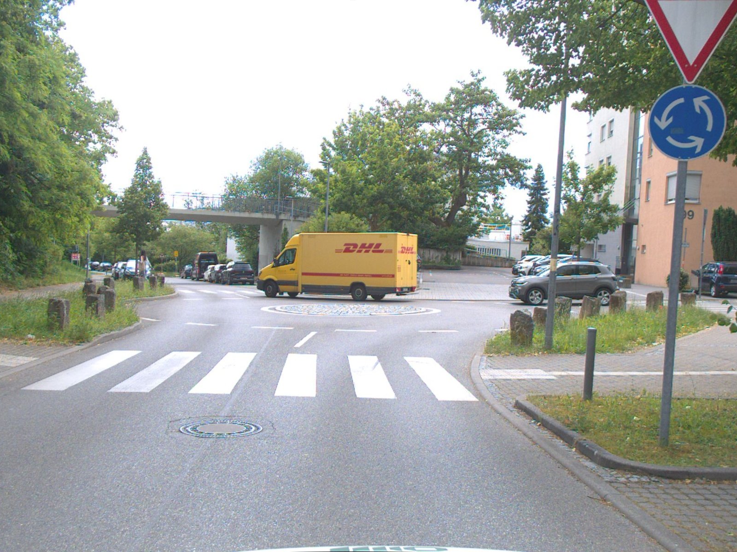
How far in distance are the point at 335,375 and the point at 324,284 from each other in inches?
804

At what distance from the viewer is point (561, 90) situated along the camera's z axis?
8382mm

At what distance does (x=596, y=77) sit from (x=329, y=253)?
915 inches

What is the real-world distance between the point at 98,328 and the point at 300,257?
17911 mm

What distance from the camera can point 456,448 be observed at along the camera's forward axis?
21.6 feet

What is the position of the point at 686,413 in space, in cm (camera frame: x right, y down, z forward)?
(308, 127, 729)

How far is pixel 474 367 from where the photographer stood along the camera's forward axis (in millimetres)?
11700

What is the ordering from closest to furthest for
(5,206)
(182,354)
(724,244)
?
(182,354) → (5,206) → (724,244)

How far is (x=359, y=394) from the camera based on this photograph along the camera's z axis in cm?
914

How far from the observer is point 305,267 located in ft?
103

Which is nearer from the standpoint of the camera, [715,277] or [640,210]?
[715,277]

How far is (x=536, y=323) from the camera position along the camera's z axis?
1566 cm

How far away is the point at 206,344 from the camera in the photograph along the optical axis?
45.7ft

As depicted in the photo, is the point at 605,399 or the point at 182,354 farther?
the point at 182,354

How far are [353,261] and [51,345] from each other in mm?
18813

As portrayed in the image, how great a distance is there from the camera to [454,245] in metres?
62.3

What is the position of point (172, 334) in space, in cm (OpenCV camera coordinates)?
(-414, 119, 1564)

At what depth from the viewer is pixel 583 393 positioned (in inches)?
339

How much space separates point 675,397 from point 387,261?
2134 cm

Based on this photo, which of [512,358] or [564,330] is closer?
[512,358]

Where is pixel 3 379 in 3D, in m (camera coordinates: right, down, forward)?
(-4.56, 1.24, 9.20)

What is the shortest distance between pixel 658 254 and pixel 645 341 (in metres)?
33.2

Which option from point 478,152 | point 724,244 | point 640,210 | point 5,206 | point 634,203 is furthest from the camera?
point 478,152
